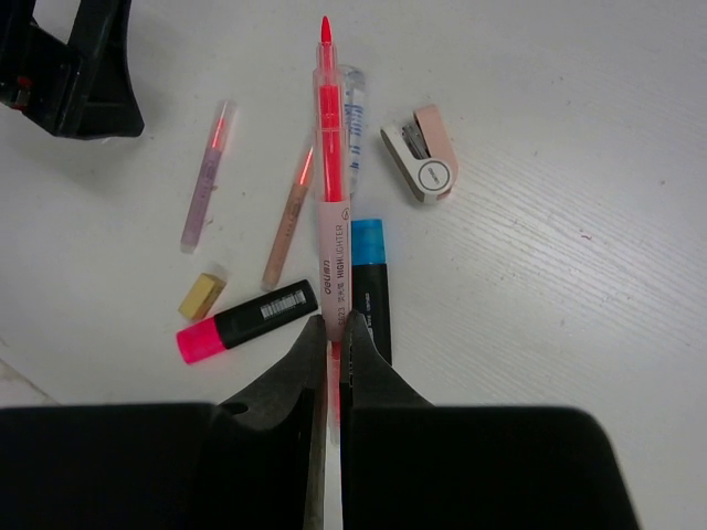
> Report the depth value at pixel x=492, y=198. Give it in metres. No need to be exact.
Somewhere near 0.31 m.
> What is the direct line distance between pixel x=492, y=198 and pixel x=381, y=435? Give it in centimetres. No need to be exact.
I'd say 30 cm.
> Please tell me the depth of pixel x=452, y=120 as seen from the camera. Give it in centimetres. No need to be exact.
Looks like 32 cm.
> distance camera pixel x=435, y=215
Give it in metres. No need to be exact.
Pixel x=435, y=215 sits about 0.32 m away.
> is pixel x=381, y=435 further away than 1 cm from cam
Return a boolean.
true
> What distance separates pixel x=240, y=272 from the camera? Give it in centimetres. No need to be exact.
Maybe 33 cm.
